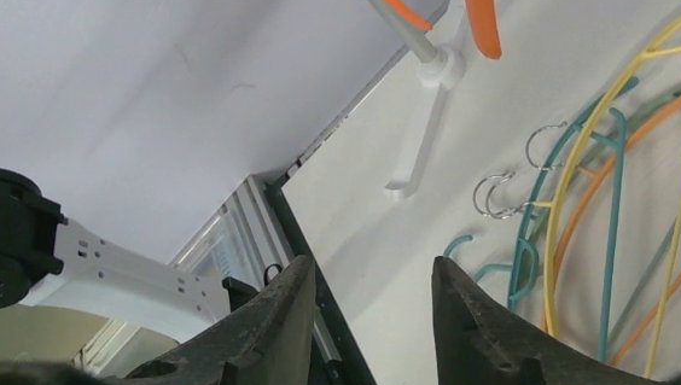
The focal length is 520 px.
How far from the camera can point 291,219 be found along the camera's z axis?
779 millimetres

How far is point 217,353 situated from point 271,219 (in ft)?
2.377

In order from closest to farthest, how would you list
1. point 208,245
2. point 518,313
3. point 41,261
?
point 41,261 < point 518,313 < point 208,245

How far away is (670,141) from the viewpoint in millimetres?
462

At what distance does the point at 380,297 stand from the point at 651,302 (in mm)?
293

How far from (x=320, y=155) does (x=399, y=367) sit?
13.65 inches

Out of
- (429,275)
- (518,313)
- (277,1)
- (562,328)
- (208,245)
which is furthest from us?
(208,245)

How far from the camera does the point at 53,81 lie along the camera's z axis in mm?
677

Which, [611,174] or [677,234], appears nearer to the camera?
[677,234]

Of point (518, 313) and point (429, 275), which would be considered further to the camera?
point (429, 275)

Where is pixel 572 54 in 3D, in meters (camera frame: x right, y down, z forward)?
(0.260, -0.154, 0.566)

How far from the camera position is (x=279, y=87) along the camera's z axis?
800 millimetres

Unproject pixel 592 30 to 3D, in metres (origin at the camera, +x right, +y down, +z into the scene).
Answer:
(0.280, -0.180, 0.562)

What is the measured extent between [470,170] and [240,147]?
1.299 feet

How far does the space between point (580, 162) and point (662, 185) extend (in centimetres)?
8.1

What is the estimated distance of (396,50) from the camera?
81.6 cm

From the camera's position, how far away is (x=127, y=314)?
0.483 metres

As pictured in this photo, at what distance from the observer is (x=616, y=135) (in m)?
0.496

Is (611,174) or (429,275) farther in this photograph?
(429,275)

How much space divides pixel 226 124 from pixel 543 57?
465 millimetres

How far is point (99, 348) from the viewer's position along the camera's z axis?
0.980 meters

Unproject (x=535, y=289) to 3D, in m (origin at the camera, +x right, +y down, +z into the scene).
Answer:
(0.192, 0.095, 0.498)

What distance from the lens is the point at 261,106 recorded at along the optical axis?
0.809 metres
